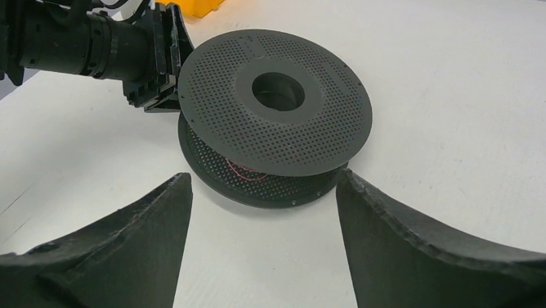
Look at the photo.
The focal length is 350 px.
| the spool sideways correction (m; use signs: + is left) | -0.01 |
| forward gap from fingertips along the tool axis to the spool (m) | 0.14 |
